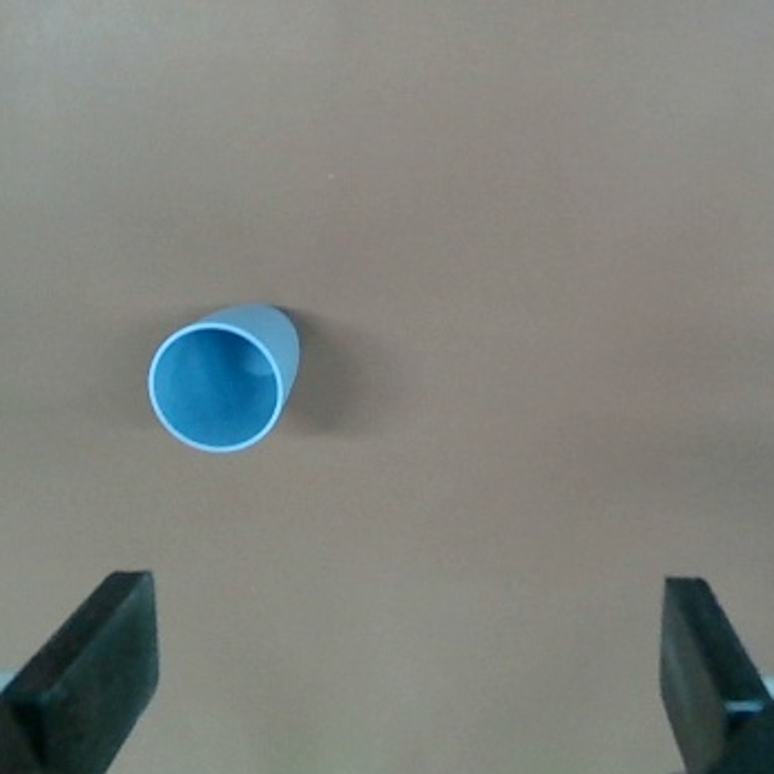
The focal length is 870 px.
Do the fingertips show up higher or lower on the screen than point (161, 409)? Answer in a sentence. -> The fingertips are lower in the 2D image.
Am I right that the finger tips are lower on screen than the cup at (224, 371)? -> Yes.
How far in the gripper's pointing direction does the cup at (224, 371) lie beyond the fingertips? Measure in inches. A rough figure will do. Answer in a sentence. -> The fingertips would draw level with the cup at (224, 371) after a forward move of 16 in.
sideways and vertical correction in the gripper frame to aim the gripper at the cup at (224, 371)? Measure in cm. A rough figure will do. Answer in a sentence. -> The sideways and vertical offset from the gripper's axis to the cup at (224, 371) is 15 cm left and 5 cm down.
